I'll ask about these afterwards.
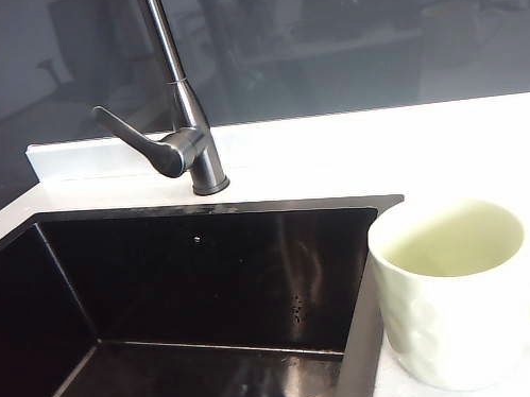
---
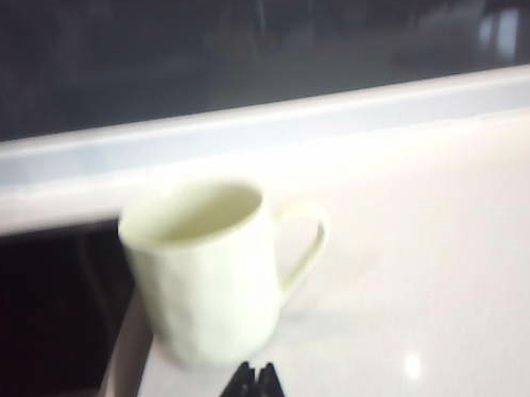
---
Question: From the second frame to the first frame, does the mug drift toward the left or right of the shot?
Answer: right

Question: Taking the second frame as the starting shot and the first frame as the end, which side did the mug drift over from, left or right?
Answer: left

